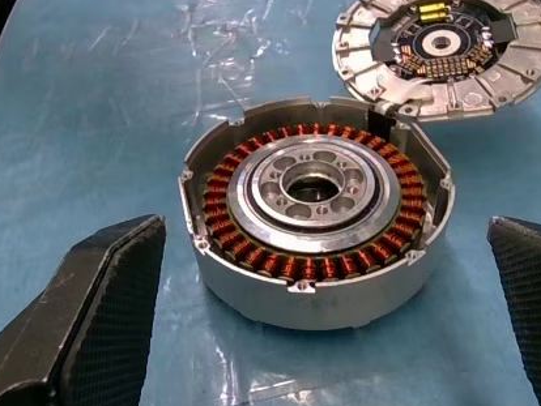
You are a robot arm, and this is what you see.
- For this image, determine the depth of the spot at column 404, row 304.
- 18.0 centimeters
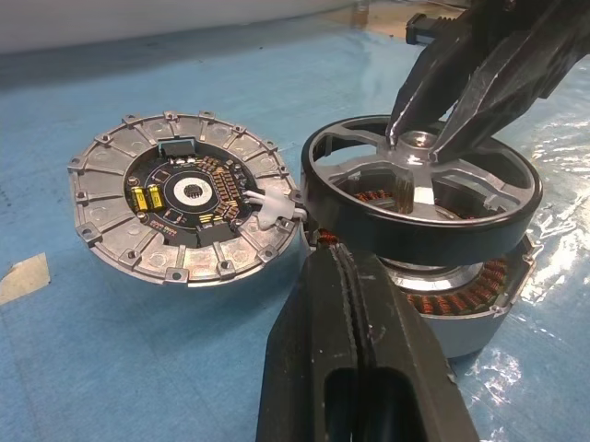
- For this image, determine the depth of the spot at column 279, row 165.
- 17.3 centimeters
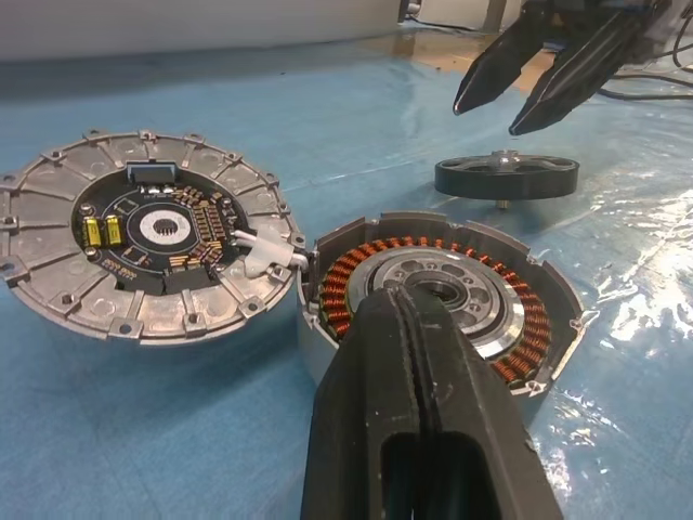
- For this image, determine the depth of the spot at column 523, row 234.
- 24.8 centimeters
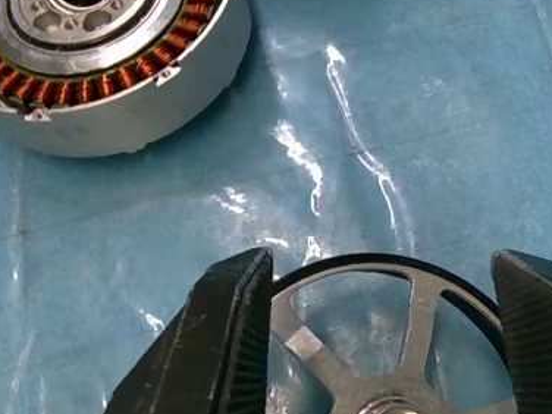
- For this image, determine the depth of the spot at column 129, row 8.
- 16.8 centimeters
